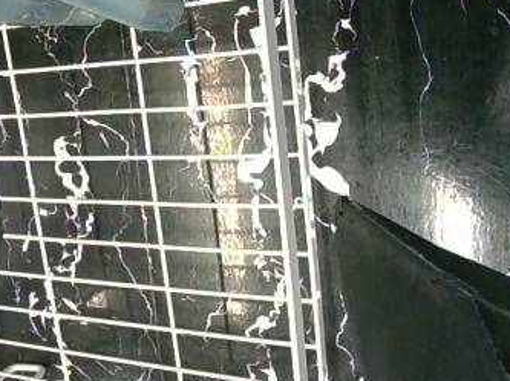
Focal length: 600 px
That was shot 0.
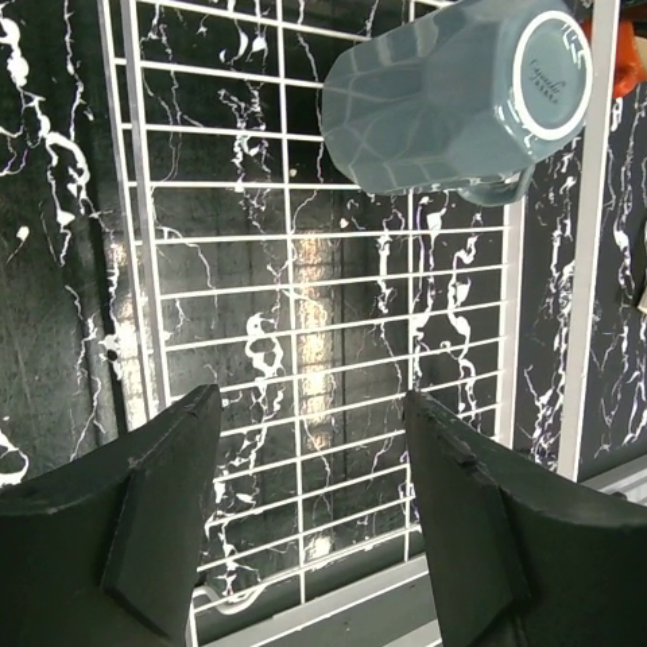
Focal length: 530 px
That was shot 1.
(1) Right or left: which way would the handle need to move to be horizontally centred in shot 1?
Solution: left
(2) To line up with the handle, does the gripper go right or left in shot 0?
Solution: left
